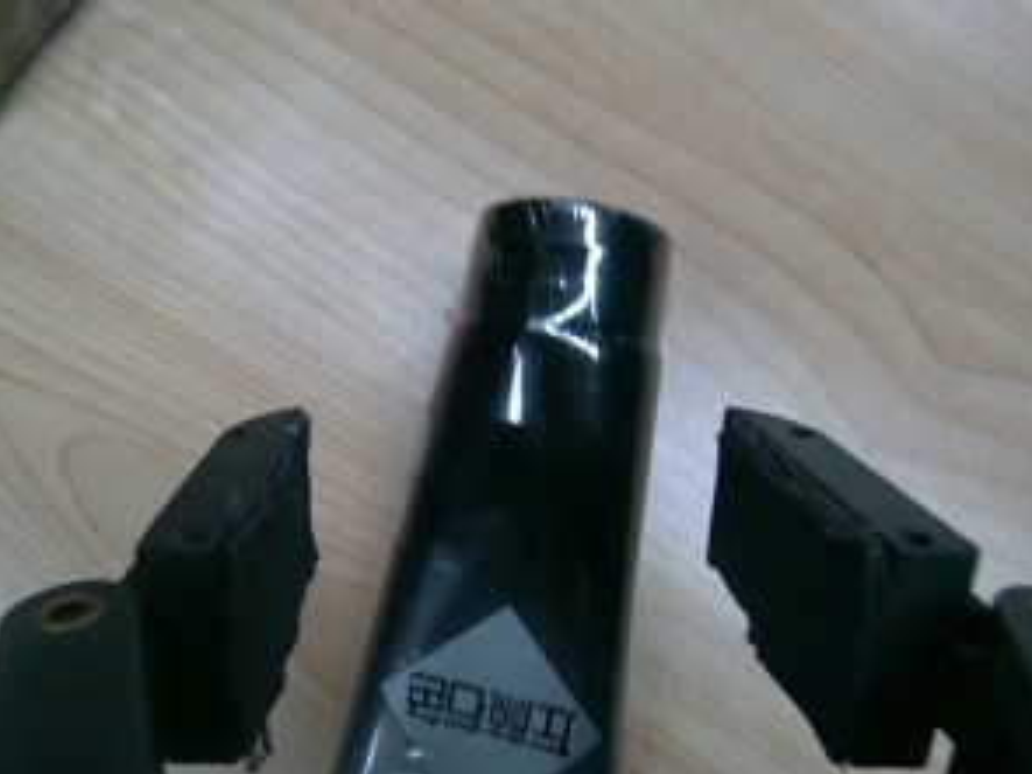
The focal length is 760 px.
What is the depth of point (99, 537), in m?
0.160
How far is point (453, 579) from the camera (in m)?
0.122
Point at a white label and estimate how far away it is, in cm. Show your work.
Position in the image: (481, 702)
Opposite edges: (429, 757), (551, 670)
Size in pixels = sqrt((551 - 429)^2 + (757 - 670)^2) = 150 px
Actual size ≈ 2.4 cm
Distance from the camera = focal length * actual size / size in pixels = 760 * 2.4 / 150 = 12.2 cm
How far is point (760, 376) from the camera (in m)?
0.163
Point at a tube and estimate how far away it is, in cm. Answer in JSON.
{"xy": [477, 758], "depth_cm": 11.8}
